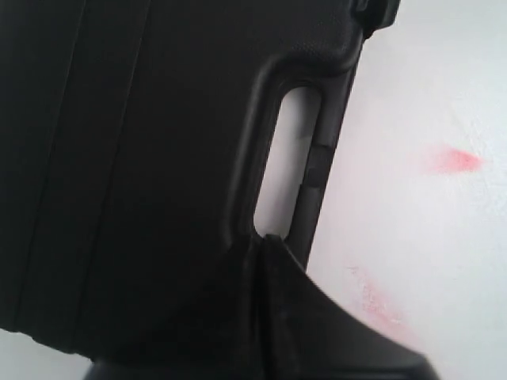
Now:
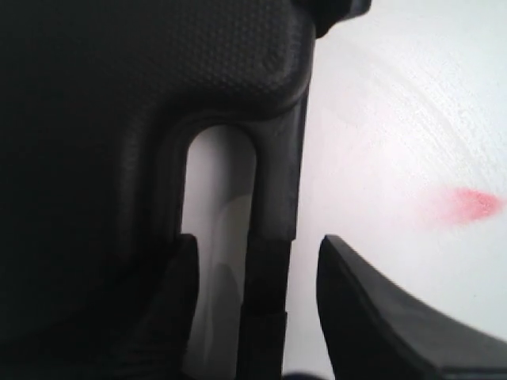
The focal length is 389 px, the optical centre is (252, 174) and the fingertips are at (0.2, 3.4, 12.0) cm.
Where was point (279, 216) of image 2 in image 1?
[329, 132]
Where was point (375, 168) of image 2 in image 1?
[397, 128]
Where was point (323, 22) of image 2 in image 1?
[367, 28]
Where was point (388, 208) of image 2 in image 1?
[401, 155]
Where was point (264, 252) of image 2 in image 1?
[316, 151]
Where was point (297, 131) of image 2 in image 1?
[347, 87]
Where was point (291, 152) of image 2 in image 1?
[341, 98]
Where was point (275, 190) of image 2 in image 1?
[327, 118]
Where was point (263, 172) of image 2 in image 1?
[322, 108]
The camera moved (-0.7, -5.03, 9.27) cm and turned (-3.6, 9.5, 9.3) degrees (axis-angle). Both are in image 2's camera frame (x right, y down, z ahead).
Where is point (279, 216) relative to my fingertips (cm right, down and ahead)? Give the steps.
Same point in image 1: (329, 132)
Lens distortion: small
Corrected for the turn = (329, 132) rotated by (3.6, -9.5, -9.3) degrees = (255, 101)
Disparity in y = 101 - 216 = -115 px
Pixels from centre = 101 - 174 = -73 px
Depth = (focal length * move down - pixels from centre * move ahead) / disparity = (389 * (-5.03) - (-73) * 9.27) / (-115) = (-1956.67 - (-676.71)) / (-115) = -1279.96 / (-115) = 11.1 cm
Right of the camera = (x - centre x) * depth / focal length = (279 - 252) * 11.1 / 389 = 0.8 cm
Down from the camera = (y - centre y) * depth / focal length = (216 - 174) * 11.1 / 389 = 1.2 cm
Offset = (right, down, depth) - fingertips = (0.8, 1.2, 11.1) - (0.2, 3.4, 12.0) = (0.6, -2.2, -0.9) cm
Would closing now pinch that exact spot? no
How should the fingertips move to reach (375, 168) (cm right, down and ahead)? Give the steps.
Same point in image 1: (397, 128)
Lens distortion: small
Corrected for the turn = (397, 128) rotated by (3.6, -9.5, -9.3) degrees = (318, 89)
Disparity in y = 89 - 168 = -79 px
Pixels from centre = 89 - 174 = -85 px
Depth = (focal length * move down - pixels from centre * move ahead) / disparity = (389 * (-5.03) - (-85) * 9.27) / (-79) = (-1956.67 - (-787.95)) / (-79) = -1168.72 / (-79) = 14.8 cm
Right of the camera = (x - centre x) * depth / focal length = (375 - 252) * 14.8 / 389 = 4.7 cm
Down from the camera = (y - centre y) * depth / focal length = (168 - 174) * 14.8 / 389 = -0.2 cm
Offset = (right, down, depth) - fingertips = (4.7, -0.2, 14.8) - (0.2, 3.4, 12.0) = (4.5, -3.6, 2.8) cm
Would closing now pinch that exact spot? no
